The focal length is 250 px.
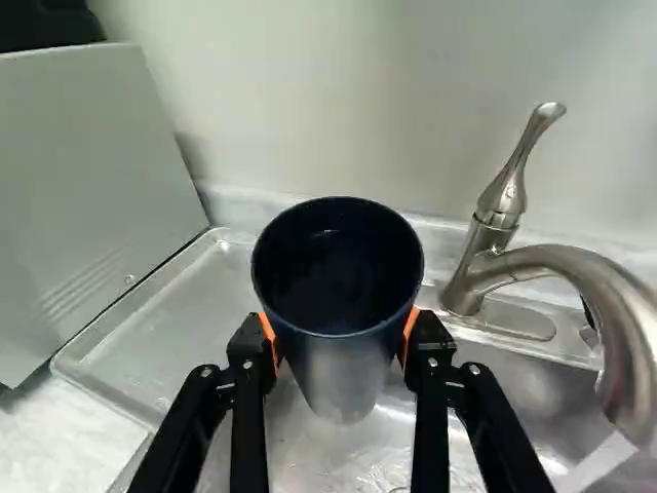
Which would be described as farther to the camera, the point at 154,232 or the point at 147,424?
the point at 154,232

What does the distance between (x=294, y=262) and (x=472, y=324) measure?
30.8 cm

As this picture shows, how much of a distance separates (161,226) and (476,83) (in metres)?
0.500

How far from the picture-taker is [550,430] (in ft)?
0.900

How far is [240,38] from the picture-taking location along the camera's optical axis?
33.7 cm

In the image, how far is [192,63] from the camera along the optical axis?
1.235 ft

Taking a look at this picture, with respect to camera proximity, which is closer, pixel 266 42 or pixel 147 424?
pixel 147 424

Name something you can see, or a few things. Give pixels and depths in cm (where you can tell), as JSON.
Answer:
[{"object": "cup", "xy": [341, 379]}, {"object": "faucet", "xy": [592, 275], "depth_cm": 15.2}, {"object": "tray", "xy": [169, 324], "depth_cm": 36.6}]

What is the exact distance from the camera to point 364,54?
0.308 m

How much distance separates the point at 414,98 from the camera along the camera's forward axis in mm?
322

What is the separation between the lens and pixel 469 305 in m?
0.337

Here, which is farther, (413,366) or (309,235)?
(309,235)

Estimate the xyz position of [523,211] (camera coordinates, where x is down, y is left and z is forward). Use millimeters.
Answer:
(-49, -197, 259)

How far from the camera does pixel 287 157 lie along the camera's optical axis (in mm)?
431

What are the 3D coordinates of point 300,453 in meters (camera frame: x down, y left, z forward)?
(0.205, 0.039, 0.256)

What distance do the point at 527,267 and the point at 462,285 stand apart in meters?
0.114

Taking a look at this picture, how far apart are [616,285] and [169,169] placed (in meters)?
0.533

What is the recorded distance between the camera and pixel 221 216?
0.526m
